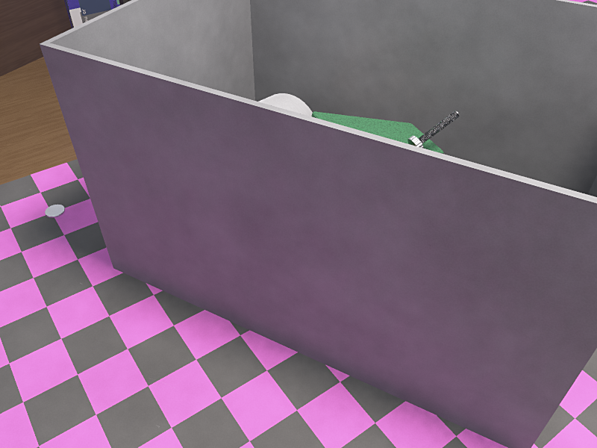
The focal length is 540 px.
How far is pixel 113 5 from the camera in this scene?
243.6 cm

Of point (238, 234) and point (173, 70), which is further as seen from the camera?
point (173, 70)

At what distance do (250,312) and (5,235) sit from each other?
28.2 cm

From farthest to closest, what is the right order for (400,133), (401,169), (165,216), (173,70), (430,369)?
(173,70) > (400,133) > (165,216) > (430,369) > (401,169)

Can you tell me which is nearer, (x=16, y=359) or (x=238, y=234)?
(x=238, y=234)

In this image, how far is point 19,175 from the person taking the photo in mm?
2053

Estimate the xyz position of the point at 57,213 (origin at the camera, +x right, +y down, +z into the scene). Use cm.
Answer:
(-25.3, -1.1, 56.2)

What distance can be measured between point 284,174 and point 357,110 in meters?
0.281

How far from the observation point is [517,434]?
14.49 inches

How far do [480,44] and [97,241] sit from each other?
1.335ft

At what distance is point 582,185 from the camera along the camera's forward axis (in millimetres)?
508

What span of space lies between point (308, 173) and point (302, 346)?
0.173 meters

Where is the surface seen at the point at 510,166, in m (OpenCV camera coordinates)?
(0.211, -0.057, 0.532)

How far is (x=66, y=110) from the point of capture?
39.0cm

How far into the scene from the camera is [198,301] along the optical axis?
467 mm

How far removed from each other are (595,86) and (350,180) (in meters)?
0.282

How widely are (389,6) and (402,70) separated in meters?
0.062

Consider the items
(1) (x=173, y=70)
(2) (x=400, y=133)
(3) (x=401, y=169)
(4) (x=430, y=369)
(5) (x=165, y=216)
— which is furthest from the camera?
(1) (x=173, y=70)

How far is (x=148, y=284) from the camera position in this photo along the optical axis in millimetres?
493

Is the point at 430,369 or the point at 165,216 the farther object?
the point at 165,216

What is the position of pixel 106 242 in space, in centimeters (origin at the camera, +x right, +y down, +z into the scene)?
(-17.3, 1.6, 48.3)

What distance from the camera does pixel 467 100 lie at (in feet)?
1.679

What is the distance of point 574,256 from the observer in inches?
10.33
